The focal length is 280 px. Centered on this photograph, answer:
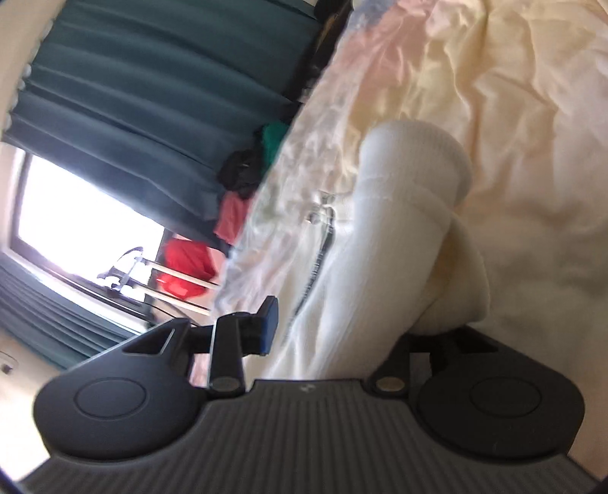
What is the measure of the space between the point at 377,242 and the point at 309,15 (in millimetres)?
1930

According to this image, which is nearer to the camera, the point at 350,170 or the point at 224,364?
the point at 224,364

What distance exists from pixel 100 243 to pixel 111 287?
0.83 meters

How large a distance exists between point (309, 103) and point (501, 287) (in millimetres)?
546

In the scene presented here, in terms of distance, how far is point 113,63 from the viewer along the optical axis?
1.13 meters

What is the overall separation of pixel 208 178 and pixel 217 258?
0.46 meters

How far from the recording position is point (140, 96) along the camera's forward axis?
1.25 meters

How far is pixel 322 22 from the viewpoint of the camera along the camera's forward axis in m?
1.35

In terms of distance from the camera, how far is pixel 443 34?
22.2 cm

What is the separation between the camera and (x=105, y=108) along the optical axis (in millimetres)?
1199

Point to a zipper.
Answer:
[327,238]

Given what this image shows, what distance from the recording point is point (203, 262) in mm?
1292

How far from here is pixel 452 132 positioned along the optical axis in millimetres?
183

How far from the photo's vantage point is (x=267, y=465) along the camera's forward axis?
3.6cm

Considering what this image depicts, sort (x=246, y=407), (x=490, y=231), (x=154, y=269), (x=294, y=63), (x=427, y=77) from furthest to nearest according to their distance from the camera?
(x=294, y=63) > (x=154, y=269) > (x=427, y=77) > (x=490, y=231) > (x=246, y=407)

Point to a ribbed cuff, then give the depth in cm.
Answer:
(421, 159), 7.3 cm

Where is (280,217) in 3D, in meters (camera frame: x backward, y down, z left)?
(-0.453, -0.032, 0.046)

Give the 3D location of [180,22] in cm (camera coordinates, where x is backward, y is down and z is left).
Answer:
(-118.0, -126.2, 75.6)
